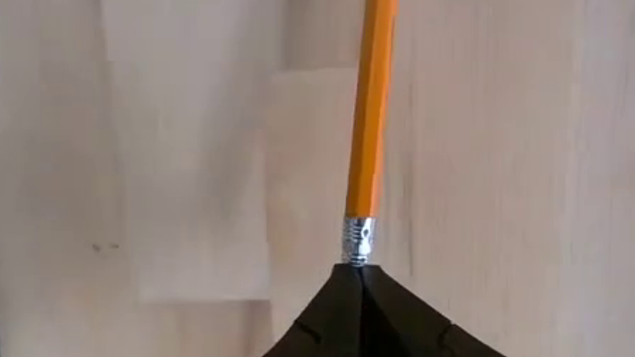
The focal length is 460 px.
Q1. Along the viewing direction, how far away is the spot at pixel (427, 78)?
A1. 12.7 cm

Q2. Tell me how far into the scene the spot at pixel (201, 105) sits, measured from the camera.
A2. 13.0 cm

Q3. Along the viewing direction, how far away is the spot at pixel (116, 64)?
A3. 12.9 cm

Q4. Range to the spot at pixel (34, 167)?
A4. 13.4 cm

